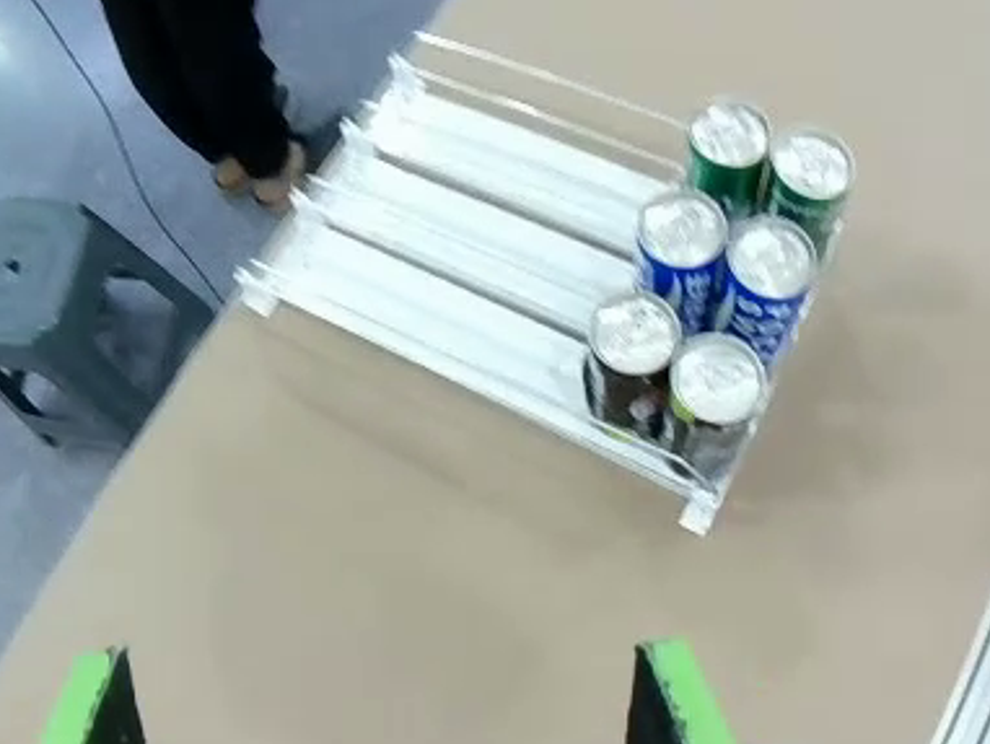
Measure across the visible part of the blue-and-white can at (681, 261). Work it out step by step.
Physical size ≈ 4.8 cm
Edge pixels: (638, 261), (721, 261)
Size in the image = 721 - 638 = 83 px
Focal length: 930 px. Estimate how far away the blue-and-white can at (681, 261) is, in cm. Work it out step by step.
Depth = focal length * physical size / size in the image = 930 * 4.8 / 83 = 53.8 cm
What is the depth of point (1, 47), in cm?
229.6
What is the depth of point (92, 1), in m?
2.282
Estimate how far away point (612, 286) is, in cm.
65.6
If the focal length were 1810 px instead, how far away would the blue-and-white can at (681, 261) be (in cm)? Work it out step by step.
Depth = focal length * physical size / size in the image = 1810 * 4.8 / 83 = 104.7 cm
